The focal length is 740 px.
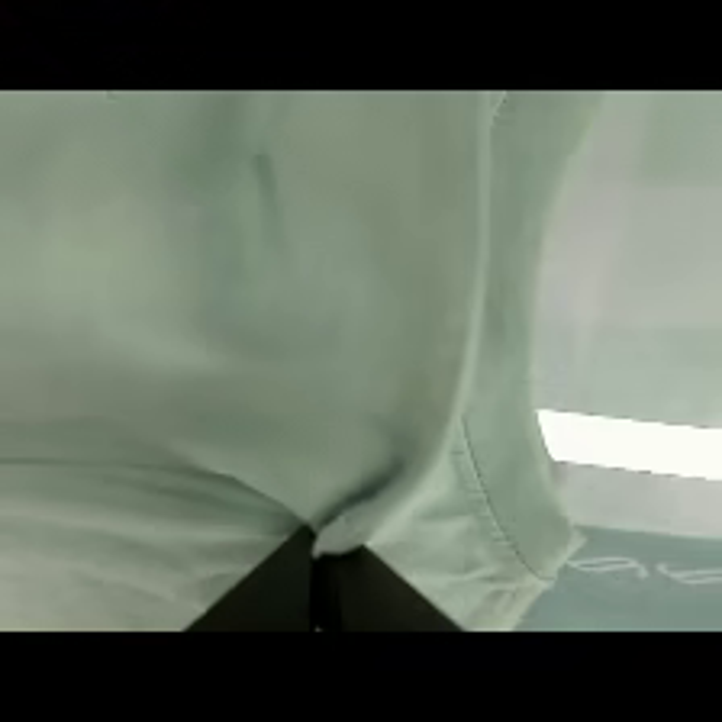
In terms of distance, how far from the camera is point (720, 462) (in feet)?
0.86

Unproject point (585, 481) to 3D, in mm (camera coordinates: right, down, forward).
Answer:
(101, 30, 275)

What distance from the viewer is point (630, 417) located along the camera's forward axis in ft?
0.83

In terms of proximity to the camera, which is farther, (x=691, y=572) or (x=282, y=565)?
(x=691, y=572)

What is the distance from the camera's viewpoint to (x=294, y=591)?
0.15 metres

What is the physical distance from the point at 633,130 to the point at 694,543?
0.17m

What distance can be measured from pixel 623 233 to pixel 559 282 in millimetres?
22

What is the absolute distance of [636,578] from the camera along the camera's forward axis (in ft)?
1.00

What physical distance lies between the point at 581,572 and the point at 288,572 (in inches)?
7.46

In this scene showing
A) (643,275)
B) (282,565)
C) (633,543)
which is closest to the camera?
(282,565)

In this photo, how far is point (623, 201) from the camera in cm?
20.5

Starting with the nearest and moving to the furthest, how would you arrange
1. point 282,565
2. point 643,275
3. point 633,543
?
1. point 282,565
2. point 643,275
3. point 633,543

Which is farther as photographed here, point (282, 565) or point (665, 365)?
point (665, 365)

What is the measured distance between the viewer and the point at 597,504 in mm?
282

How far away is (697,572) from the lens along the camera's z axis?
30.1 cm

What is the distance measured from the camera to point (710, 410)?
0.816 feet

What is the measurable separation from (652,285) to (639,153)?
1.66 inches

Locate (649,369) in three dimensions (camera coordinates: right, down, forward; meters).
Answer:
(0.109, -0.010, 0.240)

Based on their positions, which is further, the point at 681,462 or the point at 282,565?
the point at 681,462

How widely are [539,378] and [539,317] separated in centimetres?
2.5

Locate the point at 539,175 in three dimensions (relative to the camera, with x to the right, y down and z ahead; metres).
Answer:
(0.061, -0.061, 0.201)

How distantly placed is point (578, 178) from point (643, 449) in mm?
109

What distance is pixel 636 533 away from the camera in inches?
11.38
